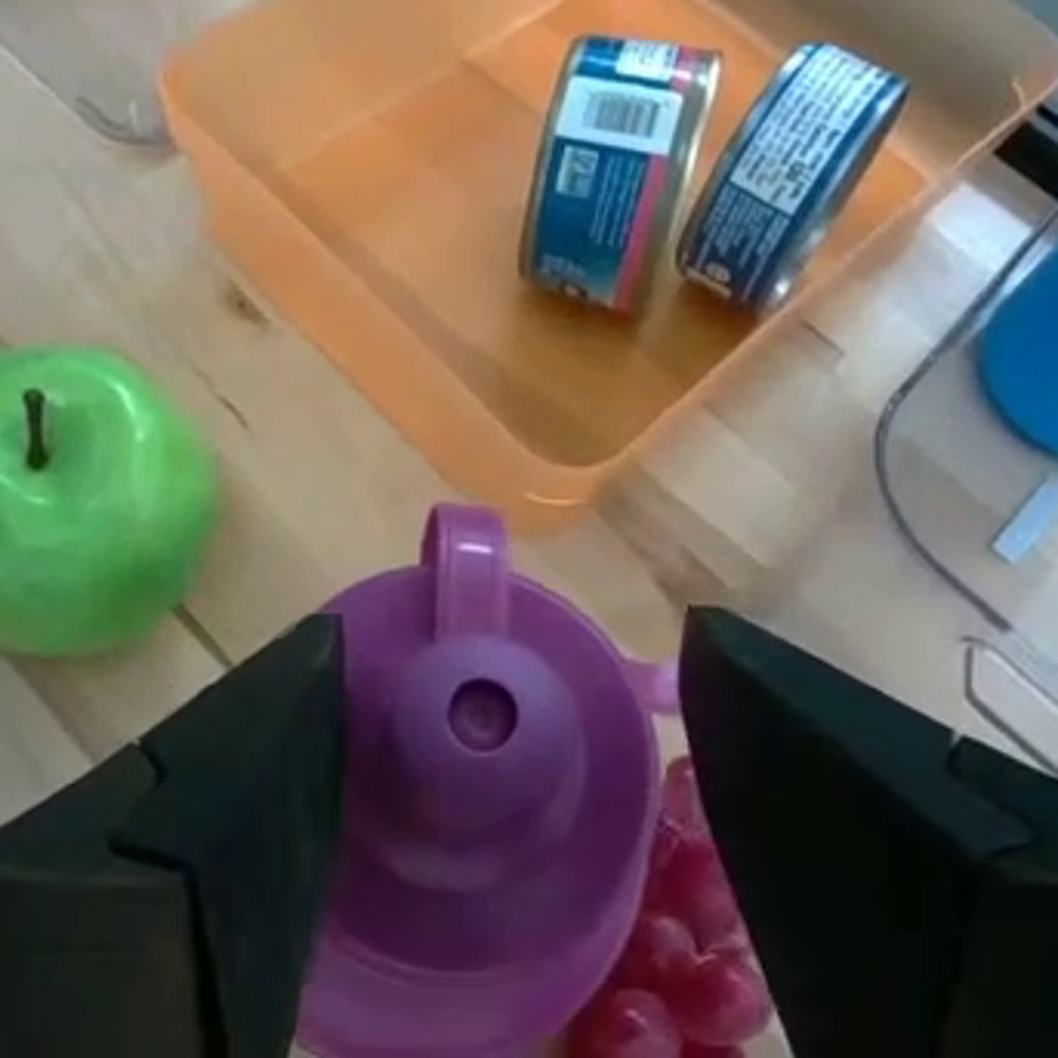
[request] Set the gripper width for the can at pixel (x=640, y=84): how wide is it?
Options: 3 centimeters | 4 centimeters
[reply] 4 centimeters
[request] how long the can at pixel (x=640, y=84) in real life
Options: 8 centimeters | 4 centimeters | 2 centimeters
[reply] 8 centimeters
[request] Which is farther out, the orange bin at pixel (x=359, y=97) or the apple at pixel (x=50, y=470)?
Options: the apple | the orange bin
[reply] the orange bin
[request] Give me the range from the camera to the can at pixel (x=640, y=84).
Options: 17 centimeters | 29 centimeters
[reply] 29 centimeters
